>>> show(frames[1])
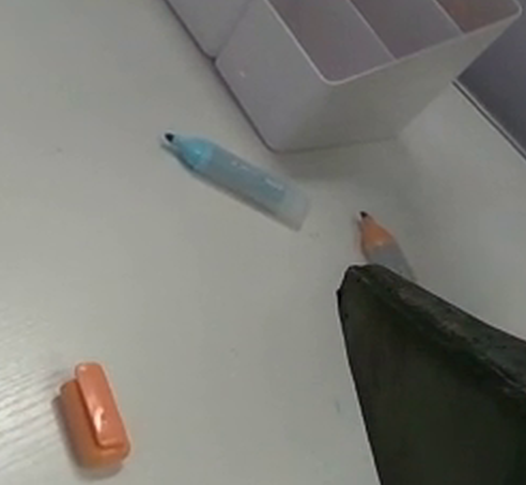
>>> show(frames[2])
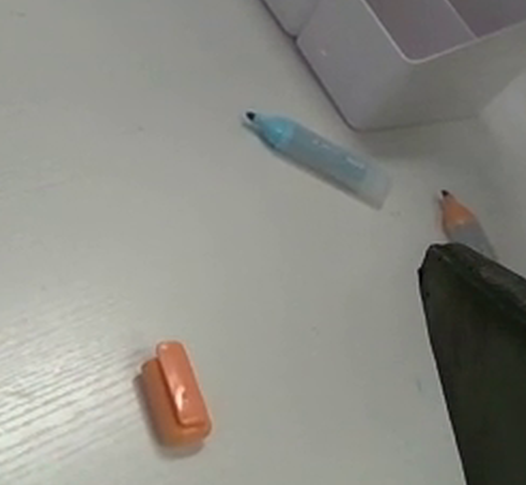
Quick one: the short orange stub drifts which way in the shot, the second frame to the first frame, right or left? Left
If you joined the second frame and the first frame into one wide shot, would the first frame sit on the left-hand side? No
